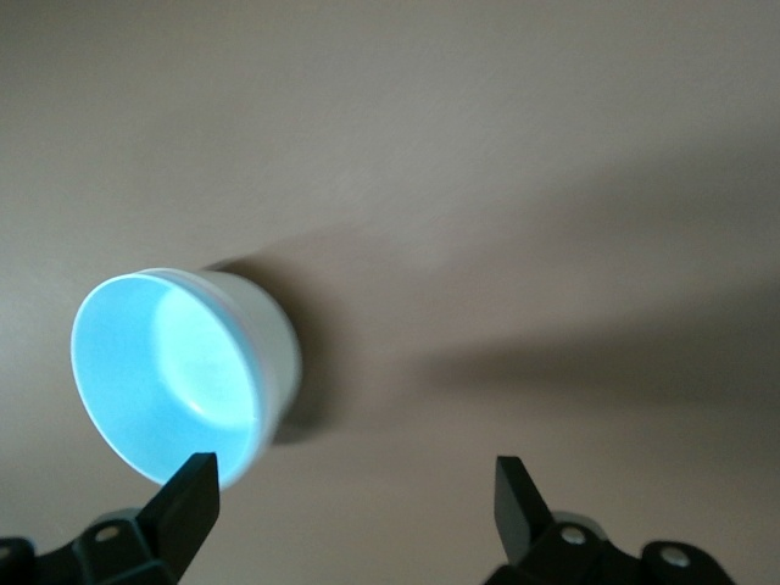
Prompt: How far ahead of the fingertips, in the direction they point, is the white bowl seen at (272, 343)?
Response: About 8.5 cm.

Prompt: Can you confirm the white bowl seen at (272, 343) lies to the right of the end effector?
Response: no

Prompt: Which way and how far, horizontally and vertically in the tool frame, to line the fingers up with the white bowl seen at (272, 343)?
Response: Left by 5.1 cm, up by 2.5 cm.

